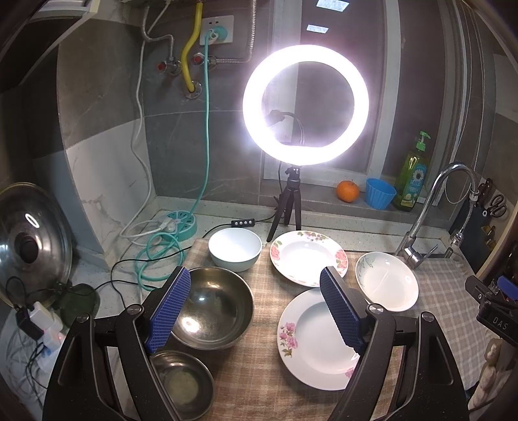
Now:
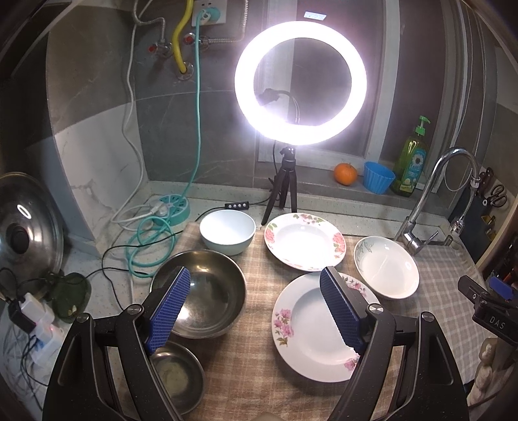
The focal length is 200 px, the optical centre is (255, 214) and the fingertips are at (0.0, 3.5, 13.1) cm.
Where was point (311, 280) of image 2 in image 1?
[314, 296]
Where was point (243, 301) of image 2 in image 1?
[251, 316]
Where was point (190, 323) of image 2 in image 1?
[200, 336]
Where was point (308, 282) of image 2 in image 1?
[311, 297]
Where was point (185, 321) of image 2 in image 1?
[194, 334]
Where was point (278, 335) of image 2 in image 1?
[283, 346]
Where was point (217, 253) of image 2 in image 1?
[225, 270]
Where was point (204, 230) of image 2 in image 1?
[212, 247]
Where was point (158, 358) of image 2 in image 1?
[170, 368]
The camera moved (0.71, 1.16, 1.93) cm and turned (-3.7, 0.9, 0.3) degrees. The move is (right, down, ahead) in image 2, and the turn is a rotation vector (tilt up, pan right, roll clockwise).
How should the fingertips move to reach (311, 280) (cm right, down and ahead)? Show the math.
Same point in image 1: (314, 296)
Lens distortion: small
With the camera's turn undone = (314, 296) rotated by (3.7, -0.9, -0.3) degrees = (310, 281)
Shift in x = 310 - 311 = -1 px, too small to triangulate
Estimated depth ~ 33.1 cm
Right of the camera ~ 10.0 cm
Down from the camera ~ 11.8 cm
From the fingertips = (right, down, depth) - fingertips = (10.0, 11.8, 33.1) - (0.0, 3.5, 13.1) = (10.0, 8.3, 20.0) cm
Between the fingers? no
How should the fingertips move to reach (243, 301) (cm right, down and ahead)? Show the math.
Same point in image 1: (251, 316)
Lens distortion: small
With the camera's turn undone = (251, 316) rotated by (3.7, -0.9, -0.3) degrees = (249, 300)
Shift in x = 249 - 243 = 6 px, too small to triangulate
Estimated depth ~ 25.2 cm
Right of the camera ~ -1.6 cm
Down from the camera ~ 11.8 cm
From the fingertips = (right, down, depth) - fingertips = (-1.6, 11.8, 25.2) - (0.0, 3.5, 13.1) = (-1.6, 8.3, 12.1) cm
Between the fingers? no
